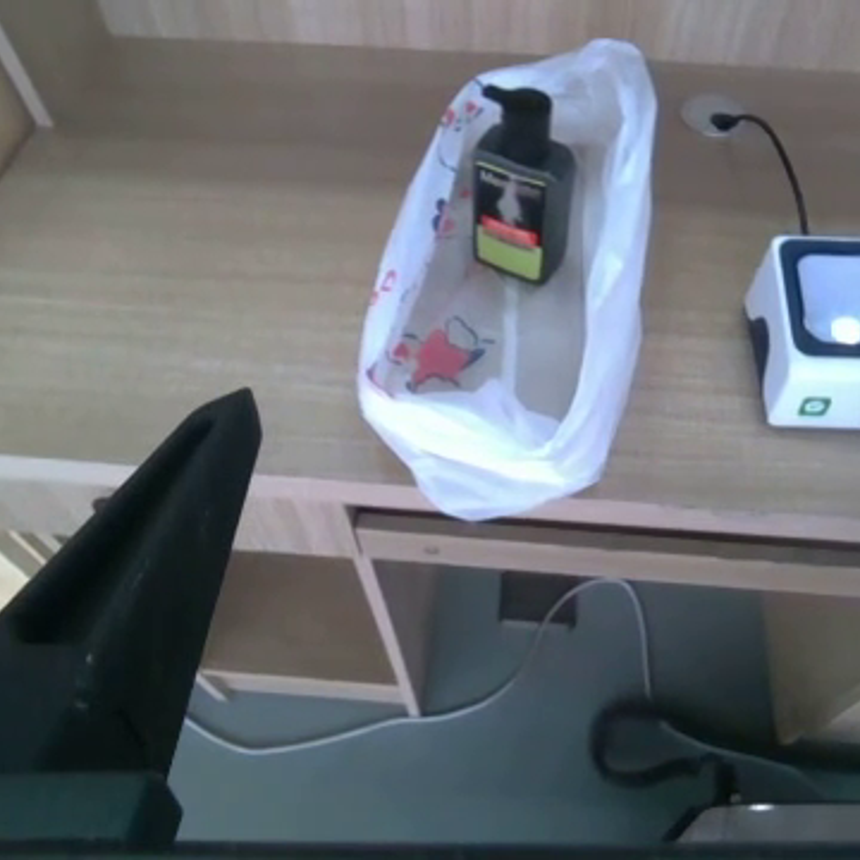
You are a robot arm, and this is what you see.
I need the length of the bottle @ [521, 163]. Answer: ~5.1 inches
